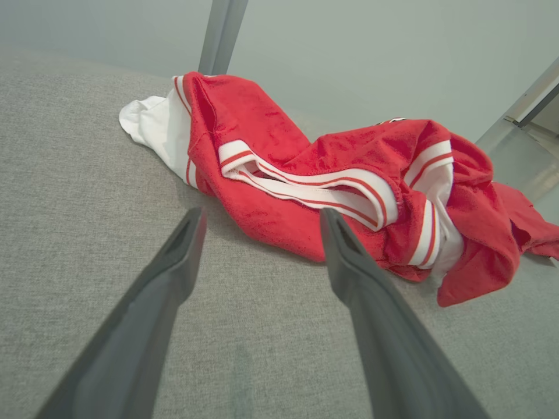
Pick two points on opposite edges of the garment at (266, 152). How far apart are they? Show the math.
True span: about 32.1 cm
Endpoints: (129, 104), (519, 242)
Span in pixels = sqrt((519 - 129)^2 + (242 - 104)^2) = 414 px
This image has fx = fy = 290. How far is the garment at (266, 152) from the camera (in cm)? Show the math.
Depth = focal length * true span / span in pixels = 290 * 32.1 / 414 = 22.5 cm
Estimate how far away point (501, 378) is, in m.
0.23
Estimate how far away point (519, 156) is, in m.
2.35
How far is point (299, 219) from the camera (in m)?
0.21
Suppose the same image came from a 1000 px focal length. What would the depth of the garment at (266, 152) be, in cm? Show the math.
Depth = focal length * true span / span in pixels = 1000 * 32.1 / 414 = 77.5 cm
